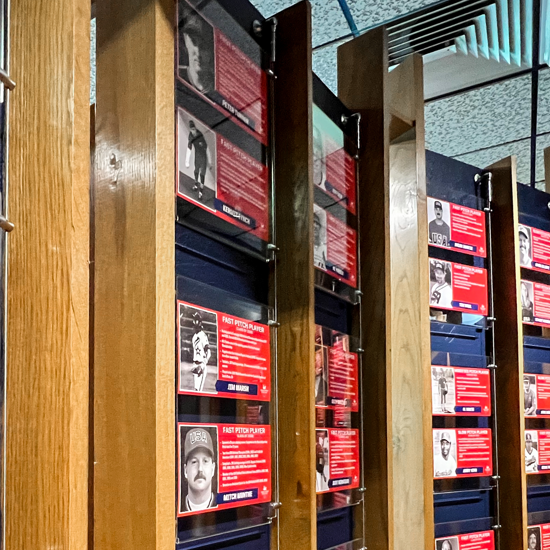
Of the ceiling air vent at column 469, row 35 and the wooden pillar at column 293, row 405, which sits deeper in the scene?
Of the ceiling air vent at column 469, row 35 and the wooden pillar at column 293, row 405, the one farther from the camera is the ceiling air vent.

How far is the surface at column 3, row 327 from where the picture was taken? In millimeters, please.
The surface at column 3, row 327 appears at a camera distance of 1066 mm.

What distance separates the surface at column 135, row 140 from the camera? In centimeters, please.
The surface at column 135, row 140 lies at roughly 130.0 cm from the camera.

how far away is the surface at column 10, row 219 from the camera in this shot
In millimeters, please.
The camera is separated from the surface at column 10, row 219 by 1091 mm.

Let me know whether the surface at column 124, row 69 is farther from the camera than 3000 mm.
No

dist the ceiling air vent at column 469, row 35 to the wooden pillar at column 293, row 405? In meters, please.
A string stretched from the ceiling air vent at column 469, row 35 to the wooden pillar at column 293, row 405 would measure 1.642 m.

